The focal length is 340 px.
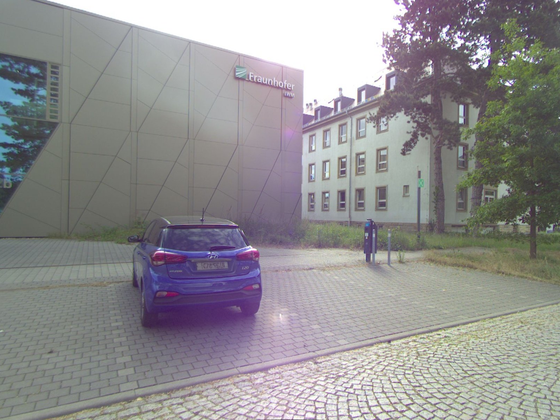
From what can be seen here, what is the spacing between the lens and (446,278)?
8.68m

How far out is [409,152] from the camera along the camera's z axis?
93.6 ft

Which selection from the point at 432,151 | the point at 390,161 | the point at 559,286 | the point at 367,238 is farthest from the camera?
the point at 390,161

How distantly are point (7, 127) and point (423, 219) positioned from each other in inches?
1495

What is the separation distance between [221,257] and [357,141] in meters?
31.7

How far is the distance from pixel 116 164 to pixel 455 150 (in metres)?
25.7

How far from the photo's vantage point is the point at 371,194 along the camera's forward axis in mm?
32481

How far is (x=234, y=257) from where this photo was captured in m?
4.90

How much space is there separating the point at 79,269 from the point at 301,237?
9.06m

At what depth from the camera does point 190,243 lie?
488 cm

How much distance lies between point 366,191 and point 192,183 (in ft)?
64.7

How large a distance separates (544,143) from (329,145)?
28.4 meters

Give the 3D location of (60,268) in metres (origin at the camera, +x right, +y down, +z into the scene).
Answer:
(-5.23, 1.36, 8.42)

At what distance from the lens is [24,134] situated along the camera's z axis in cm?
3532

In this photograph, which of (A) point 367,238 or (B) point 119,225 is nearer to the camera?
(A) point 367,238

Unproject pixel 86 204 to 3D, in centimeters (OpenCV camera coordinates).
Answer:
(-877, -25, 1604)

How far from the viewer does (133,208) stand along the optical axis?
55.7ft

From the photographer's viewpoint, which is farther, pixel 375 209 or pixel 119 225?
pixel 375 209

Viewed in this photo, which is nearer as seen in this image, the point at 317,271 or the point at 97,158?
the point at 317,271

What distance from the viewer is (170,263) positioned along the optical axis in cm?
455

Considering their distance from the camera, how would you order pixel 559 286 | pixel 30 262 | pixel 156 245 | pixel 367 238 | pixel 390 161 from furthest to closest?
pixel 390 161
pixel 367 238
pixel 30 262
pixel 559 286
pixel 156 245

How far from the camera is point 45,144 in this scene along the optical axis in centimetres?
1530

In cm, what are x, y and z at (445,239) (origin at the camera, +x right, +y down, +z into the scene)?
(831, 142, 1695)
